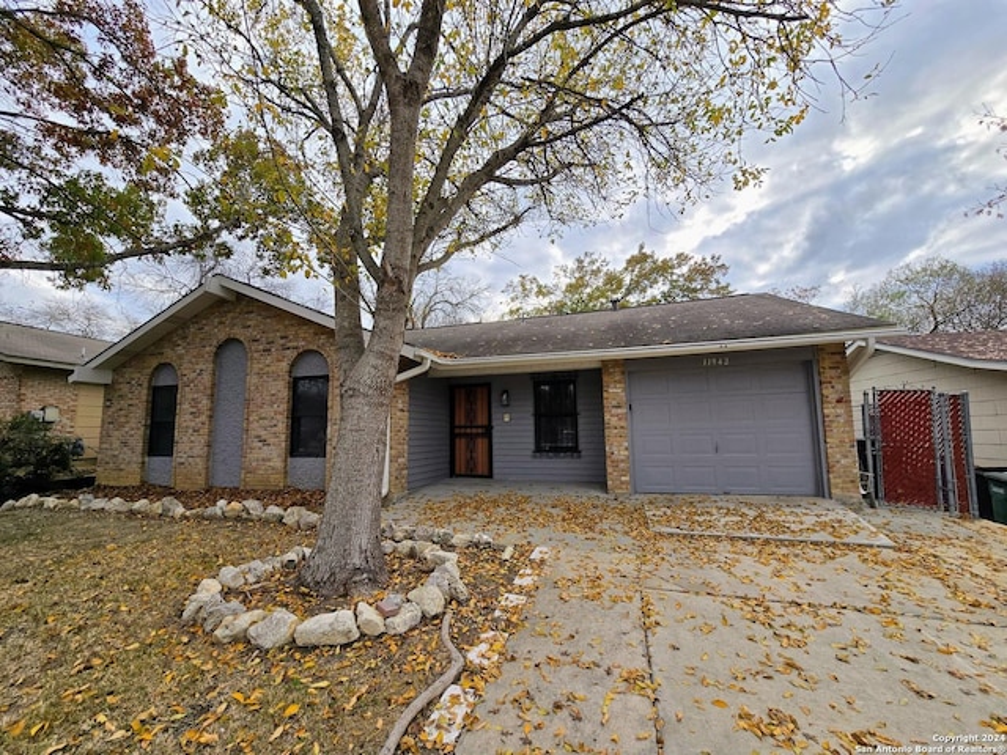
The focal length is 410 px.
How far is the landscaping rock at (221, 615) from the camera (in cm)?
296.1
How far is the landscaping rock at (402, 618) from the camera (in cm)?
291.0
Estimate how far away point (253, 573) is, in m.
3.701
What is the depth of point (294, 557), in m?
4.016
